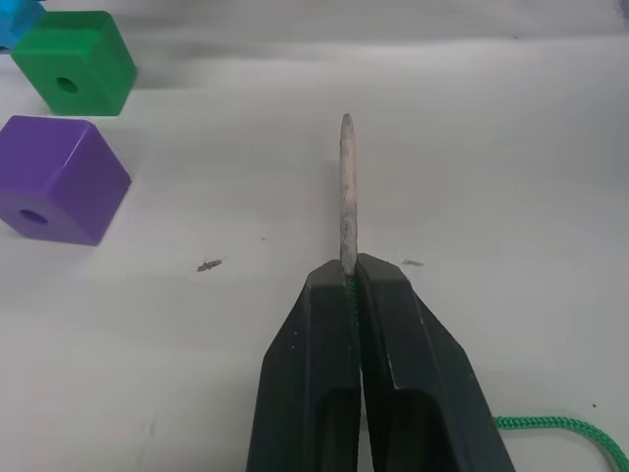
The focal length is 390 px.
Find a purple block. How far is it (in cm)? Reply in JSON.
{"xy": [64, 182], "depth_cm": 10.7}
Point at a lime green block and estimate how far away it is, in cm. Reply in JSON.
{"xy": [73, 56], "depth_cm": 13.5}
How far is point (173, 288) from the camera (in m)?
0.115
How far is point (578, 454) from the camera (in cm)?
8.7
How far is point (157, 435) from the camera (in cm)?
9.3
